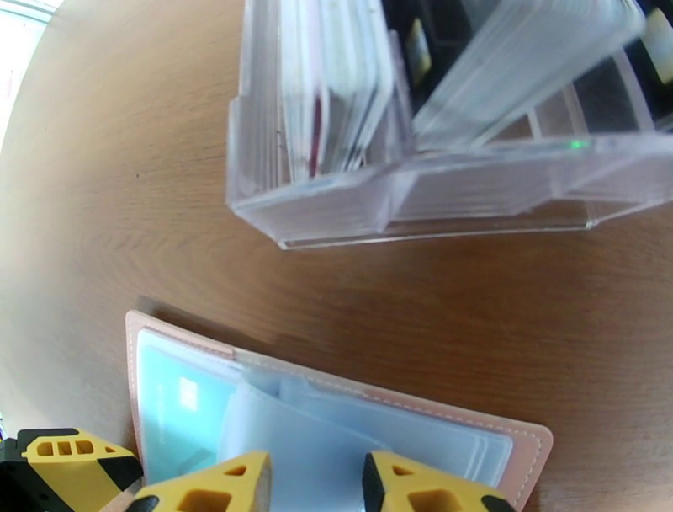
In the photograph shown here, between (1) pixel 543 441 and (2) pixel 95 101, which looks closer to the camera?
(1) pixel 543 441

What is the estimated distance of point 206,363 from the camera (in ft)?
0.38

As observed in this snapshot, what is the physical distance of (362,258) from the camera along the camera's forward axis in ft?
0.33

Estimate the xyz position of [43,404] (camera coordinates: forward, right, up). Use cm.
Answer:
(20.7, -24.5, -10.7)

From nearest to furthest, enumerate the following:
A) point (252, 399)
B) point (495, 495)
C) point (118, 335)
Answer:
point (495, 495), point (252, 399), point (118, 335)

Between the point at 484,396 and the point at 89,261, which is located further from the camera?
the point at 89,261

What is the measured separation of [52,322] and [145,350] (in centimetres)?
12.7

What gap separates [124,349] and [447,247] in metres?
0.14

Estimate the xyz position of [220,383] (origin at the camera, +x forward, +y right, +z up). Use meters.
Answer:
(0.112, -0.037, -0.035)

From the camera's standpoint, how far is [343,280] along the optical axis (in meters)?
0.10

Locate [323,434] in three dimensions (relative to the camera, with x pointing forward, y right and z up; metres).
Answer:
(0.100, -0.002, -0.047)

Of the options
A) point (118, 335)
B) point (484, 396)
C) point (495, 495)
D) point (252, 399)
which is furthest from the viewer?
point (118, 335)

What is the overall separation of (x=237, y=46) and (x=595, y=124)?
0.430ft

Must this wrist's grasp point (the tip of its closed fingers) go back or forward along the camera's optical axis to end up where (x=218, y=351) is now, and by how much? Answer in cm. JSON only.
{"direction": "forward", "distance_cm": 2.6}

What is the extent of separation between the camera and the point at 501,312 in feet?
0.28

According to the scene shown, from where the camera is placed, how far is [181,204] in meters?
0.13

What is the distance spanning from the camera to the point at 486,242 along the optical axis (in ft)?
0.28

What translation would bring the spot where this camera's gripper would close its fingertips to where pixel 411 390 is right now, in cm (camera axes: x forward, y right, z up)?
(0.5, 2.1, 1.8)

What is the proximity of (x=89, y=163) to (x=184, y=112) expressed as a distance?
8.3 cm

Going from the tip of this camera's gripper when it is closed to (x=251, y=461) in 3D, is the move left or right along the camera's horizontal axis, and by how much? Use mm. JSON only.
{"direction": "left", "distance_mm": 22}

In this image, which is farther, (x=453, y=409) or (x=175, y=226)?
(x=175, y=226)

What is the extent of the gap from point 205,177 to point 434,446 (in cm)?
11.7

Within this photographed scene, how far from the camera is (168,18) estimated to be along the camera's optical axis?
0.14 m

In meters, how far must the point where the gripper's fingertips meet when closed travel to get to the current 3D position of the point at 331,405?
0.02

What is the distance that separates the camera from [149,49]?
14.0cm

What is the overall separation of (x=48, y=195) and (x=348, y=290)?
0.23 m

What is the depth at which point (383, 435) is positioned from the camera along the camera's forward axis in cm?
9.5
